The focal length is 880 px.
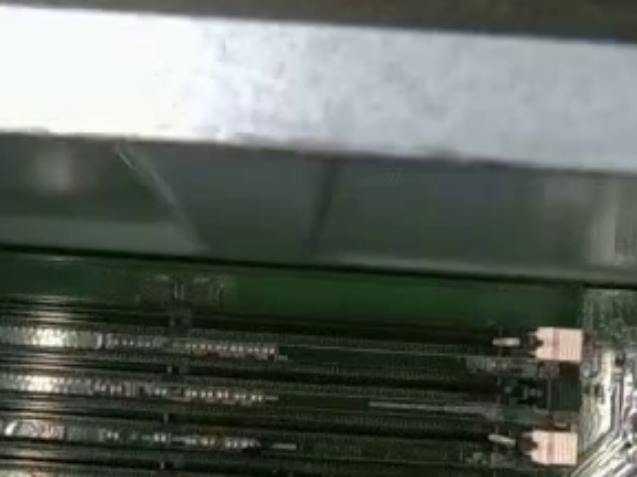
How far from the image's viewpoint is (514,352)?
187mm

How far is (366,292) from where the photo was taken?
0.627 feet

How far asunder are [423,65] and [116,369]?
0.15m

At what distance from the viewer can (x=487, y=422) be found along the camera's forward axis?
187 mm

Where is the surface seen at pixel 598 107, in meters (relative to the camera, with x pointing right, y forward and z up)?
(0.014, 0.046, 0.007)

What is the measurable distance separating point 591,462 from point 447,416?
0.110 feet

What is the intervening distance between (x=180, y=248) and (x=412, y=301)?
51mm

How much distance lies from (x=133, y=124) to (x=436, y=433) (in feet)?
0.51

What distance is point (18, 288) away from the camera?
0.19 meters

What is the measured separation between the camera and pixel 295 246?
17.2cm

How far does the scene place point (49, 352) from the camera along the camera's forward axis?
18.7 cm

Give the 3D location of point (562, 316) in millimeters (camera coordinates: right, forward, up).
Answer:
(53, 193, -17)

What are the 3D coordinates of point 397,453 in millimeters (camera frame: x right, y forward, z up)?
(17, 187, -46)

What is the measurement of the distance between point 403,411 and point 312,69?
151 millimetres

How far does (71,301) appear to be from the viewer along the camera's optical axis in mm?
189

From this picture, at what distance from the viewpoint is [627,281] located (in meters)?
0.19

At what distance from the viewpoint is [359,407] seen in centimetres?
18.8

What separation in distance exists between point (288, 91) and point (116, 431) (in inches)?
6.09
